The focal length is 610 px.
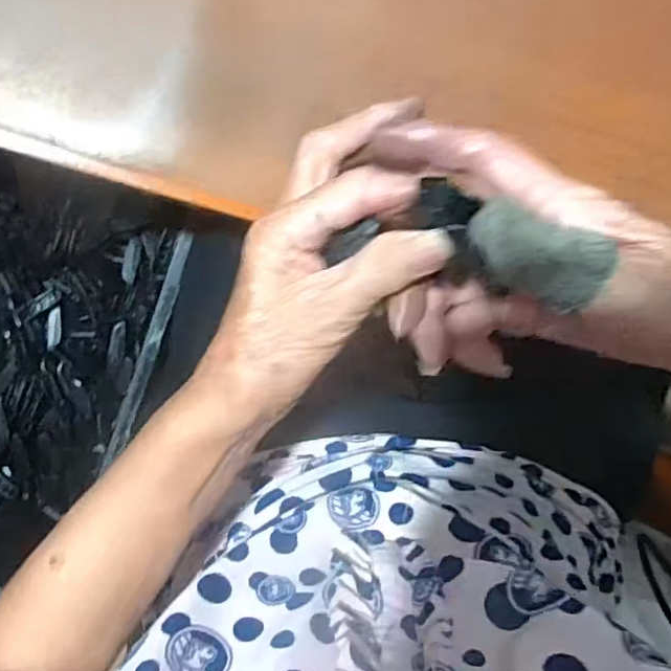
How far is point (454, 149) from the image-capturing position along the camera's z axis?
0.248 metres

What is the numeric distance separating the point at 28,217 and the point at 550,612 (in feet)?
2.017

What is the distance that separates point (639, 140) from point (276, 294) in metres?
0.234

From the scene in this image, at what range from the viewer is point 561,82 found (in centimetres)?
35.7

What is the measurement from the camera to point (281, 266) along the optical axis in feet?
0.799

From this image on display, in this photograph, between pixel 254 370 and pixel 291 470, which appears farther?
pixel 291 470

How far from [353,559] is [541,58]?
28.3 centimetres

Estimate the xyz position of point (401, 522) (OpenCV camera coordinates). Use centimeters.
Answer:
(3.5, 10.9, 35.8)

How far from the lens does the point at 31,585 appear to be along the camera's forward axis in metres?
0.277

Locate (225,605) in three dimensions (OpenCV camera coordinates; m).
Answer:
(-0.058, 0.142, 0.303)

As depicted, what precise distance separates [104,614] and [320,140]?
252 millimetres

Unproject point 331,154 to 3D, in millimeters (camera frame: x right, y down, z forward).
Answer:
(-5, -76, 269)

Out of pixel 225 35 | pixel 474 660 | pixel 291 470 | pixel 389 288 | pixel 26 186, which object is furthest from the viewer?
pixel 26 186

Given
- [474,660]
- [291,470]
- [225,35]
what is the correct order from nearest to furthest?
[474,660], [225,35], [291,470]

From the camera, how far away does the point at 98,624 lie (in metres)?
0.285

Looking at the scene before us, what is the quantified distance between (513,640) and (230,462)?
154mm

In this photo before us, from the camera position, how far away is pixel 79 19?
0.300m

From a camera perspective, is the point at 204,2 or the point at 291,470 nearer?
the point at 204,2

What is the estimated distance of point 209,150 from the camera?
32.1 cm

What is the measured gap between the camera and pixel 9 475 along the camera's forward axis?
0.753 meters

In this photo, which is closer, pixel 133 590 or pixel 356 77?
pixel 133 590

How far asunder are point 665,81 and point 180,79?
25.2 cm

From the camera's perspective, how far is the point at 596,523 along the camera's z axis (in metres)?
0.462
